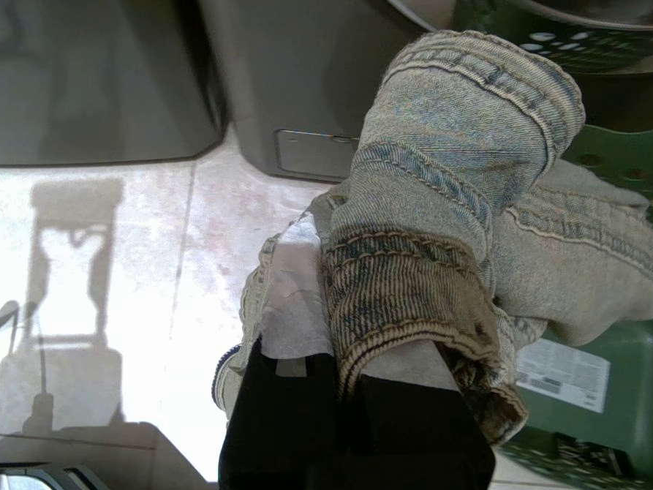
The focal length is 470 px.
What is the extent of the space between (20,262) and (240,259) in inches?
12.55

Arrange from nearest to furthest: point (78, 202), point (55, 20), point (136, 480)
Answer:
point (55, 20) < point (136, 480) < point (78, 202)

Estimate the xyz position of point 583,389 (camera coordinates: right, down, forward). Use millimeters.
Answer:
(321, 181, 623)

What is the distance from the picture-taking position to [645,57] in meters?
0.40

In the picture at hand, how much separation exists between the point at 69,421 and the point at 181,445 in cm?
15.1

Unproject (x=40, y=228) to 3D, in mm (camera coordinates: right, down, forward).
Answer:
(-419, -24, 667)

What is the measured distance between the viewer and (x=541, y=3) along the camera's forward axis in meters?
0.36

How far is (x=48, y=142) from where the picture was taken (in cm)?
61.9

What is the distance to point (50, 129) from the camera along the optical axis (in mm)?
588

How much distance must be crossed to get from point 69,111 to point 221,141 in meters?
0.22

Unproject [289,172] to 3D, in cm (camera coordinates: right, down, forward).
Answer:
(-5.4, -10.2, 66.9)

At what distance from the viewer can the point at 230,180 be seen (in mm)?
701

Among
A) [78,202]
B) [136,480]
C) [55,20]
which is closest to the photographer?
[55,20]

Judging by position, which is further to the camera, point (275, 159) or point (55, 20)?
point (275, 159)

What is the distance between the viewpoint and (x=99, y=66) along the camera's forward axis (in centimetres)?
48.5

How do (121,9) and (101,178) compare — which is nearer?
(121,9)

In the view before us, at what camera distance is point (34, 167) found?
68.9cm

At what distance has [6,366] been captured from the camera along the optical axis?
608 mm

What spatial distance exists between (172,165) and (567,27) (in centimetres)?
53.0

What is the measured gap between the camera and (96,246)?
663mm

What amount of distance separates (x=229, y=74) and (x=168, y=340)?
0.35 metres

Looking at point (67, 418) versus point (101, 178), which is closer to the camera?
point (67, 418)

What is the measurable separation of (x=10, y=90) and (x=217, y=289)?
0.34 m
